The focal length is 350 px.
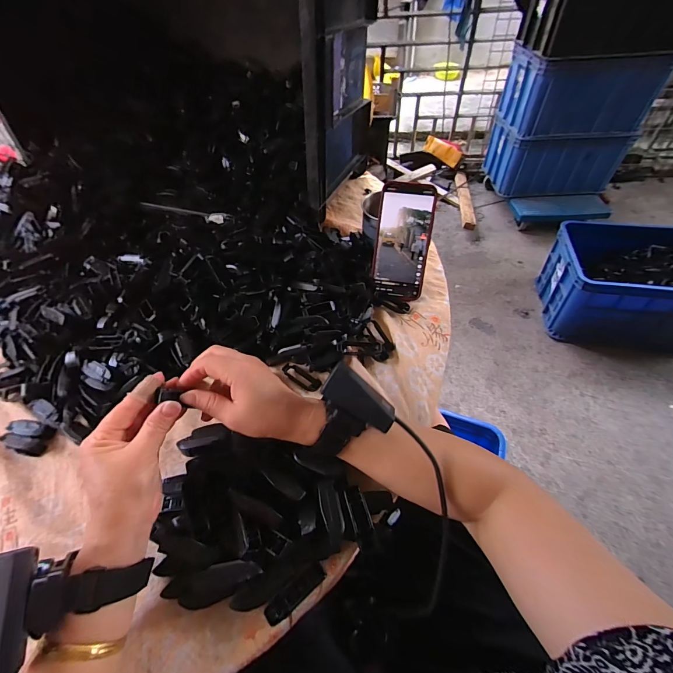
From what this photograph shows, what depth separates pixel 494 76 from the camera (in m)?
2.162

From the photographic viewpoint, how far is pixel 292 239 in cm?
51.0

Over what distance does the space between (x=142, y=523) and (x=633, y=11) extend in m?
2.103

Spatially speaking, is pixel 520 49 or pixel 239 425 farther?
pixel 520 49

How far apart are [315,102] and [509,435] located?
1255mm

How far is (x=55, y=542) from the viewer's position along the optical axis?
1.069 ft

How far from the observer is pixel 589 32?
1.384 m

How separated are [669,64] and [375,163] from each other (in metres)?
1.385

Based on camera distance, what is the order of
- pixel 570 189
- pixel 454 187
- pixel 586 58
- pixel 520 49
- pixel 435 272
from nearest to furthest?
pixel 435 272 < pixel 586 58 < pixel 520 49 < pixel 570 189 < pixel 454 187

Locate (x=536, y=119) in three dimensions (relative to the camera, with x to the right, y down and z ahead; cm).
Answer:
(99.1, -107.4, 170.9)

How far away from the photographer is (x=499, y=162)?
203.0 cm

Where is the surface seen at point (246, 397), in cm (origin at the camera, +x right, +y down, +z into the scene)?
(-8.2, 5.5, 31.3)

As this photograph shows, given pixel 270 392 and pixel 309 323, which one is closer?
pixel 270 392

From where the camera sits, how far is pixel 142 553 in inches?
11.02

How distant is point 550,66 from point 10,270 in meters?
2.076

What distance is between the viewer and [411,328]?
493 mm

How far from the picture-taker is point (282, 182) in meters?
0.604

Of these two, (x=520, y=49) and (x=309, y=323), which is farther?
(x=520, y=49)

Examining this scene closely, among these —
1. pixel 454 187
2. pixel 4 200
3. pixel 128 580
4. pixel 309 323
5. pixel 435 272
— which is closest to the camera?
pixel 128 580

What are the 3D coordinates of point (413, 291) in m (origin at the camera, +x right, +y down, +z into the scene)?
(0.116, -0.068, 0.519)

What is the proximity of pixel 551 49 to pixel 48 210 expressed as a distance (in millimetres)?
1963

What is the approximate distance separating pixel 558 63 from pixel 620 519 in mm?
1817

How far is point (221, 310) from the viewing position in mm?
441
